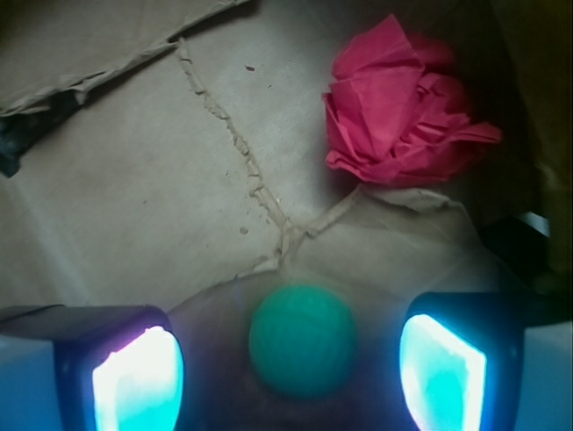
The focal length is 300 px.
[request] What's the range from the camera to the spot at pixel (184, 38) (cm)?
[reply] 13.2 cm
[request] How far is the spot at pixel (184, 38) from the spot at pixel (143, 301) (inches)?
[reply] 4.8 in
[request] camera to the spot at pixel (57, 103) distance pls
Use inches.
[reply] 4.8 in
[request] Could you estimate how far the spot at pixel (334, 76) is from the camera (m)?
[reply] 0.089 m
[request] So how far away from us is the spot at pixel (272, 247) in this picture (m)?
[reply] 0.134 m
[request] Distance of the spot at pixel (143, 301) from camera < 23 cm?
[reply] Yes
